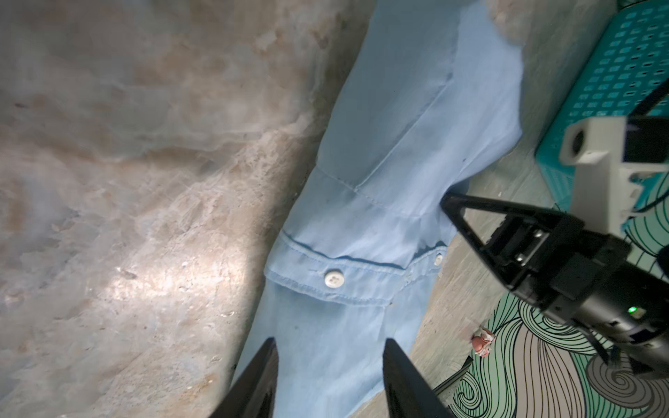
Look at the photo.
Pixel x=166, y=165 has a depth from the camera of 10.9 centimetres.
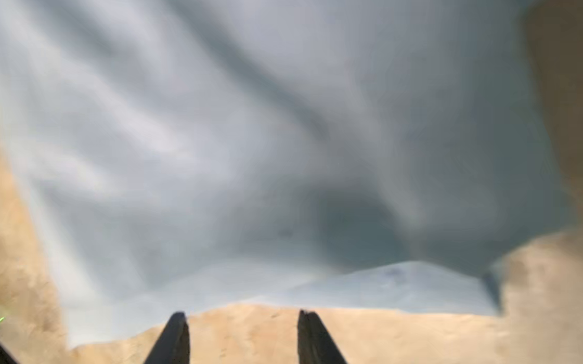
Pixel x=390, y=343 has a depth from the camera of 14.9 centimetres.
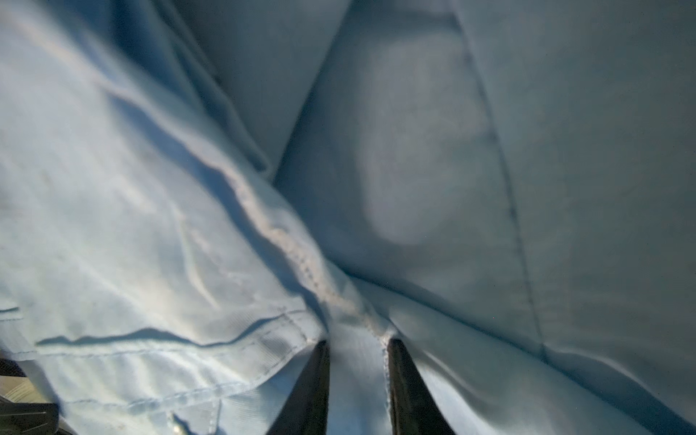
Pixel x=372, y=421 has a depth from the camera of 10.2 centimetres.
